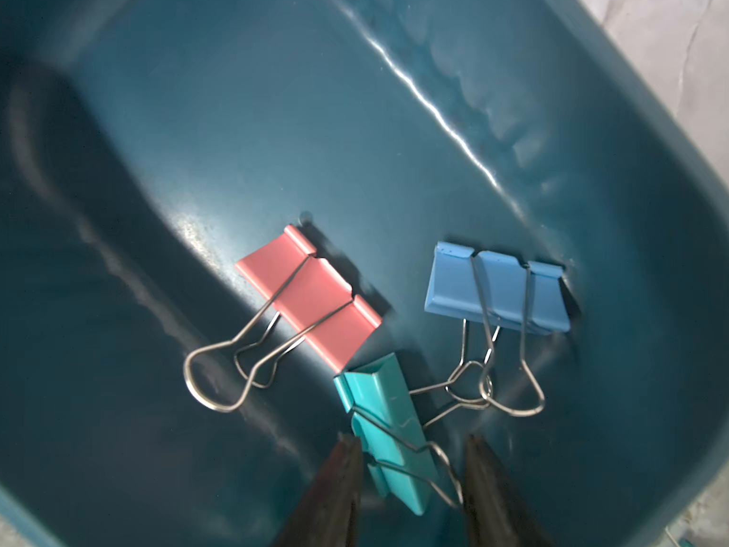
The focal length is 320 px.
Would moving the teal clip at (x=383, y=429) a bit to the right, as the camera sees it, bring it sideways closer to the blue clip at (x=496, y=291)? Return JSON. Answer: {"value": "yes"}
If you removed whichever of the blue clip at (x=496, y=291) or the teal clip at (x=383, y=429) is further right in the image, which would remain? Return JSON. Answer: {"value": "the teal clip"}
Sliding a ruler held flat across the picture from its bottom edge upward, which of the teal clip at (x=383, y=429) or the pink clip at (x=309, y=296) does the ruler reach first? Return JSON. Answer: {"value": "the teal clip"}
